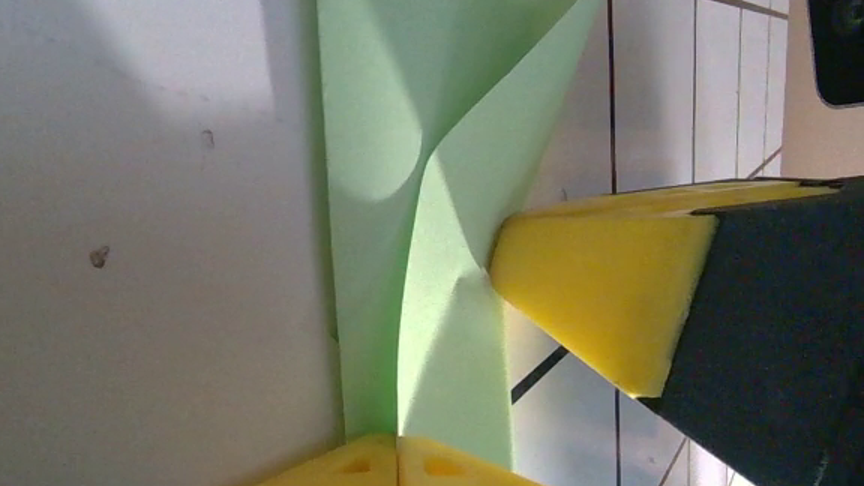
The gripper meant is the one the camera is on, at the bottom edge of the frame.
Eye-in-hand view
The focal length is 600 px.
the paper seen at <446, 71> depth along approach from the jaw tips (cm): 3.8
